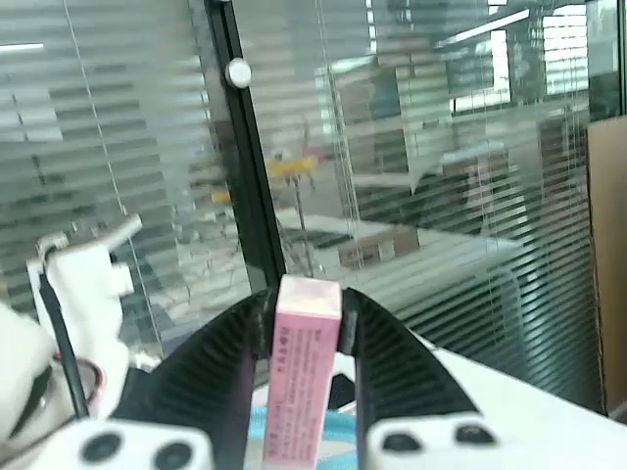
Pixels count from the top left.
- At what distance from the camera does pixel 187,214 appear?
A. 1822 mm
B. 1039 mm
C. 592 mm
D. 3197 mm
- C
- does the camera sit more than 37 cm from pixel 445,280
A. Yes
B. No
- A
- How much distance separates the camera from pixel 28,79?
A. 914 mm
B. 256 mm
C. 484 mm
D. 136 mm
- C
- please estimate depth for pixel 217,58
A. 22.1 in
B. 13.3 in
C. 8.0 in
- A
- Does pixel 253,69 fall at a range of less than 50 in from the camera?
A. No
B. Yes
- B
